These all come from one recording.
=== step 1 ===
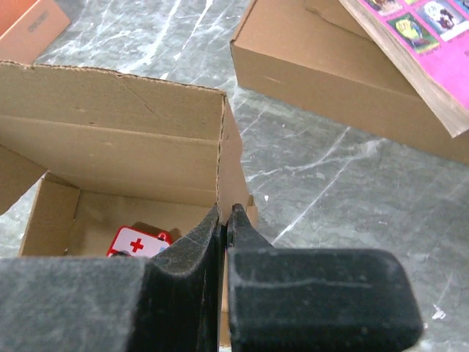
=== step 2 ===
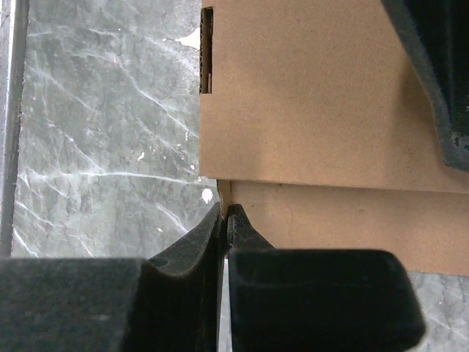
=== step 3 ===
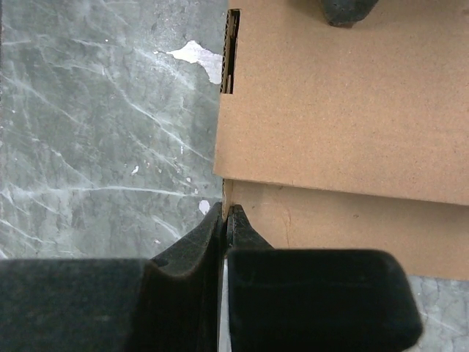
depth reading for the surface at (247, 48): 10 cm
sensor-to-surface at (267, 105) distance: 10 cm
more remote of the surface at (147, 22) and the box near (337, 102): the surface at (147, 22)
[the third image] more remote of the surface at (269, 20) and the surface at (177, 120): the surface at (177, 120)
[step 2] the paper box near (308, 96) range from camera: 10 cm
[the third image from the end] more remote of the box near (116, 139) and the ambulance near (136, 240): the ambulance
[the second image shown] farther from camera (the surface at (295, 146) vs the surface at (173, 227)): the surface at (173, 227)
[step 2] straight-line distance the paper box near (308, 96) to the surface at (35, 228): 20 cm
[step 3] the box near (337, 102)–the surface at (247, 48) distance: 4 cm
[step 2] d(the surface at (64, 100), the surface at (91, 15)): 5 cm
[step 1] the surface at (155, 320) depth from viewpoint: 4 cm
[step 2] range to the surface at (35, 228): 20 cm
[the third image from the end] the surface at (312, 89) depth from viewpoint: 26 cm
